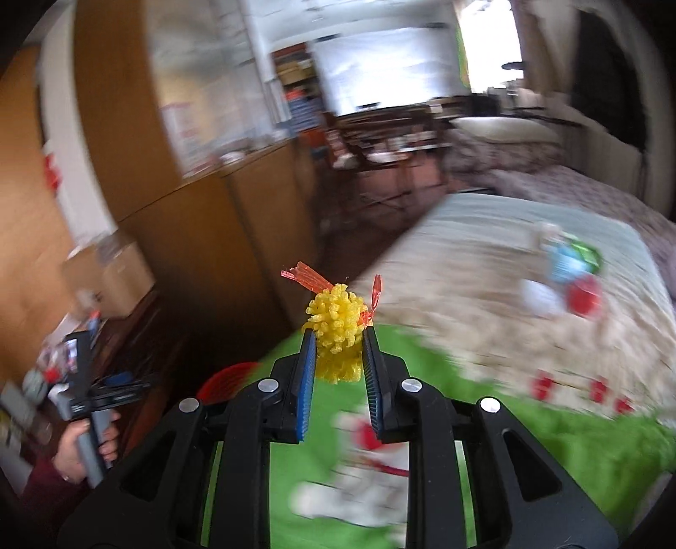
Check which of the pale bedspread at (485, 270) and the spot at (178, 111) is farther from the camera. The spot at (178, 111) is farther.
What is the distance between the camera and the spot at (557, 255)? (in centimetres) The depth is 22.8cm.
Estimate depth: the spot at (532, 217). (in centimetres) It's 38.7cm away.
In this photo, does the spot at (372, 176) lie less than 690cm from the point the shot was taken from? yep
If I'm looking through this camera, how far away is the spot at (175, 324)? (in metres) About 0.796m.
